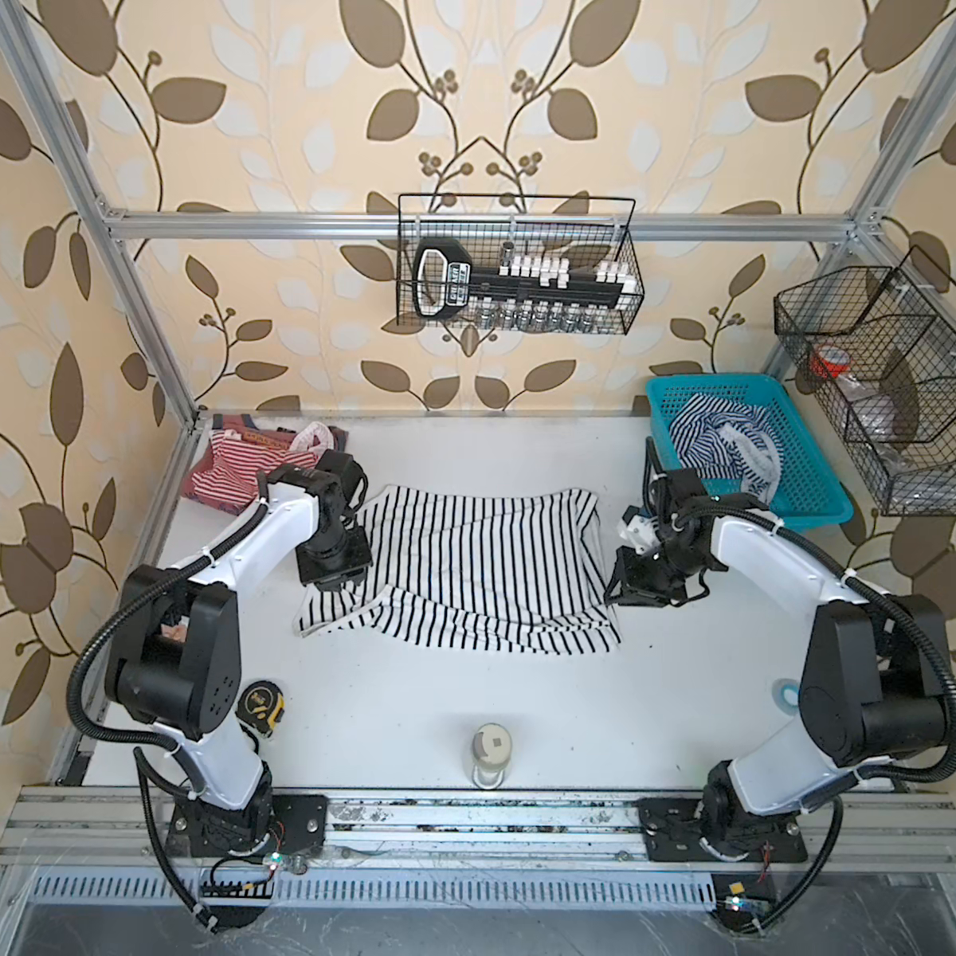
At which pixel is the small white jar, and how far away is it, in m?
(492, 742), 0.722 m
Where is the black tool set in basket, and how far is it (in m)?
(601, 297), 0.848 m
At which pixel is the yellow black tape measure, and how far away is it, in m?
(260, 705), 0.828 m
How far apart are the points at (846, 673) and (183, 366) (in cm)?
115.4
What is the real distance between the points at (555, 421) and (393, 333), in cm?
38.1
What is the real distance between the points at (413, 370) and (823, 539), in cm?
79.1
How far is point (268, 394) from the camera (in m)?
1.234
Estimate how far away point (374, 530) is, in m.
1.037
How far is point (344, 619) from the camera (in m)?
0.914
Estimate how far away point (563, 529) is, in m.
1.033
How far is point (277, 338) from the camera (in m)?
1.119
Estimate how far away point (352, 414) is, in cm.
126.0
